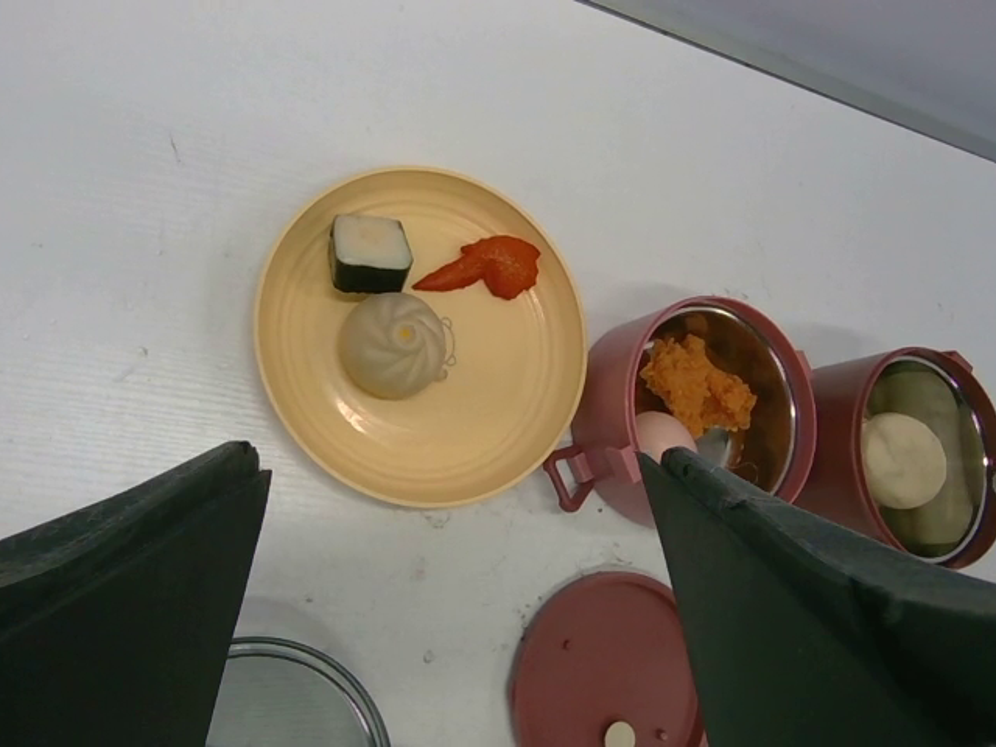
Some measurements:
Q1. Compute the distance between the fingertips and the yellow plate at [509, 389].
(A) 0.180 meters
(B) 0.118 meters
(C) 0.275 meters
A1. (C)

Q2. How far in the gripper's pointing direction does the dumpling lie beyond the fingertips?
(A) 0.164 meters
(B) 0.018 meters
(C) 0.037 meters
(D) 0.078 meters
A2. (A)

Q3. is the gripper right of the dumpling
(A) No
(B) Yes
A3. (B)

